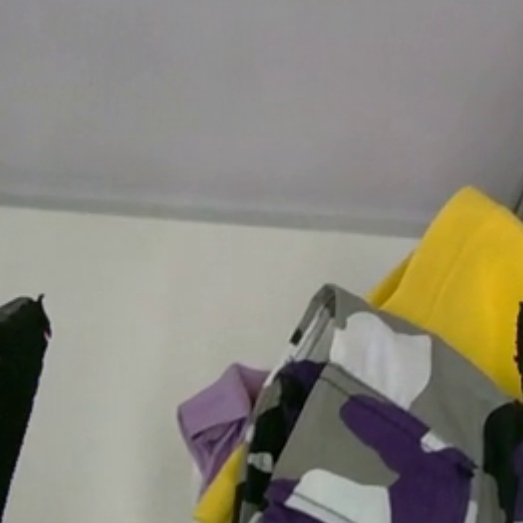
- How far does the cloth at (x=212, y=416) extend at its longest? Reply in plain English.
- I'd put the cloth at (x=212, y=416) at 5.6 cm.
